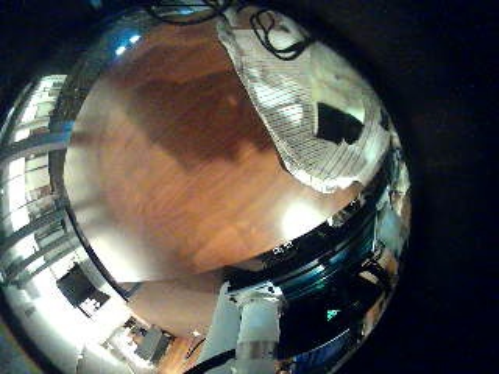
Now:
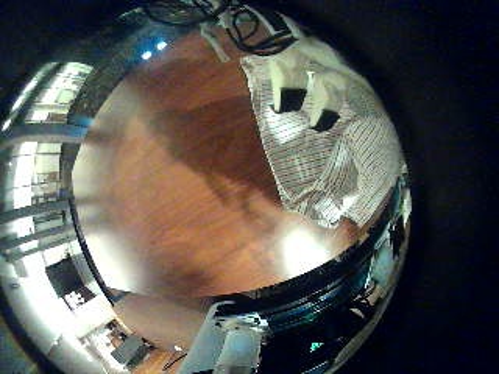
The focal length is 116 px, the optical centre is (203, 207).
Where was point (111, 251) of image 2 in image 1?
[116, 247]
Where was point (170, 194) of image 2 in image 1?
[164, 172]
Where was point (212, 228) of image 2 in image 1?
[212, 198]
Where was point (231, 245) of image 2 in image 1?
[233, 212]
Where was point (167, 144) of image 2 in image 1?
[154, 124]
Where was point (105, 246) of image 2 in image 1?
[109, 244]
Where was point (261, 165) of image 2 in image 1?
[250, 129]
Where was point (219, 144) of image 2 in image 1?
[205, 114]
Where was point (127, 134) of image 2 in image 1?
[112, 126]
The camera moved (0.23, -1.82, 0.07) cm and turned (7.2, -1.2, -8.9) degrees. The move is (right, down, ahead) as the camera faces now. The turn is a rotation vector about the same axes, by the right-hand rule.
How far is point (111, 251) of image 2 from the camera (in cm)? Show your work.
Match in image 1: (116, 247)
Lens distortion: too large to triangulate
Depth by eye ≈ 27.0 cm
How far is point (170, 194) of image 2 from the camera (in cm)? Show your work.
Match in image 1: (164, 172)
Lens distortion: small
With the camera's turn undone = (164, 172) rotated by (-7.2, 1.2, 8.9) degrees = (172, 182)
Disparity in y = 182 − 194 = -12 px
Pixels from centre = 182 − 207 = -25 px
Depth = (focal length × move down − pixels from centre × move ahead) ÷ disparity = (116 × (-1.82) − (-25) × 0.07) ÷ (-12) = (-211.12 − (-1.75)) ÷ (-12) = -209.37 ÷ (-12) = 17.4 cm
